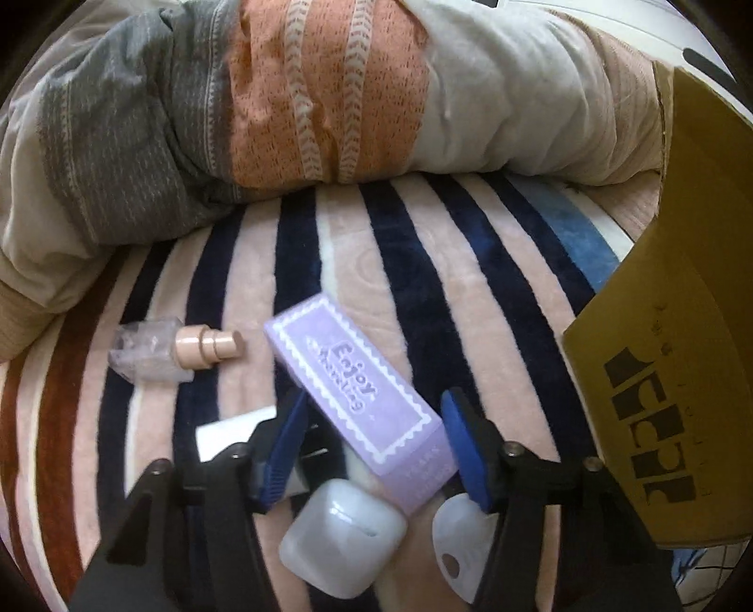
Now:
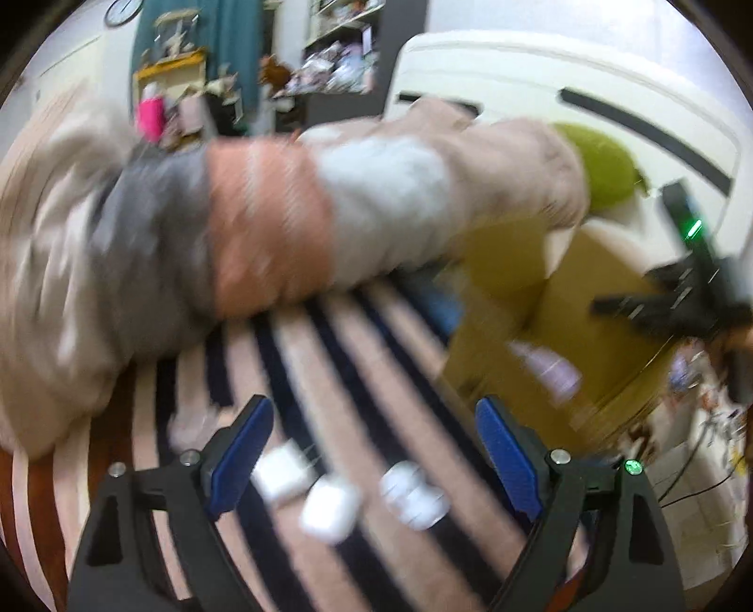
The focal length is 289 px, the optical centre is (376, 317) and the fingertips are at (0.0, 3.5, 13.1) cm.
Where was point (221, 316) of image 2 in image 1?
[234, 187]
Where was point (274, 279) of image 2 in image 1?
[320, 136]
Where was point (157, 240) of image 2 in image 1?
[148, 75]
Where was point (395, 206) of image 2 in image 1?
[523, 59]
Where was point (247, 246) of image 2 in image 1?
[279, 81]
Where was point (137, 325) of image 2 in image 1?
[102, 190]
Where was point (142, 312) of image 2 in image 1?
[109, 172]
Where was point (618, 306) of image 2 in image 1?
out of view
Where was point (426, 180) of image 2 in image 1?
[568, 42]
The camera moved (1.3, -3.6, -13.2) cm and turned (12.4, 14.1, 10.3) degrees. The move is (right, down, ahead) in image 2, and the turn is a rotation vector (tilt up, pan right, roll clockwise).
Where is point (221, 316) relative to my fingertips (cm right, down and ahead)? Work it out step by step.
In image 1: (234, 187)
Lens distortion: significant, but it mostly cancels in the depth
Corrected for the turn = (234, 187) rotated by (-12.4, -14.1, -10.3) degrees = (127, 277)
Disparity in x = 127 - 221 = -94 px
Pixels from centre = 127 - 376 = -249 px
Depth = (focal length * move right - pixels from centre * move ahead) / disparity = (289 * 1.3 - (-249) * (-13.2)) / (-94) = (375.7 - 3286.8) / (-94) = -2911.1 / (-94) = 31.0 cm
Right of the camera ≈ -18.5 cm
Down from the camera ≈ -0.2 cm
From the fingertips = (right, down, depth) - fingertips = (-18.5, -0.2, 31.0) - (0.0, 3.5, 13.1) = (-18.5, -3.7, 17.9) cm
Between the fingers? no
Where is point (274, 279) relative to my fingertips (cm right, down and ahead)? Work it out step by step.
In image 1: (320, 136)
Lens distortion: too large to triangulate
Depth ≈ 30.6 cm
Right of the camera ≈ -11.3 cm
Down from the camera ≈ -4.2 cm
From the fingertips = (right, down, depth) - fingertips = (-11.3, -4.2, 30.6) - (0.0, 3.5, 13.1) = (-11.3, -7.7, 17.5) cm
Between the fingers? no
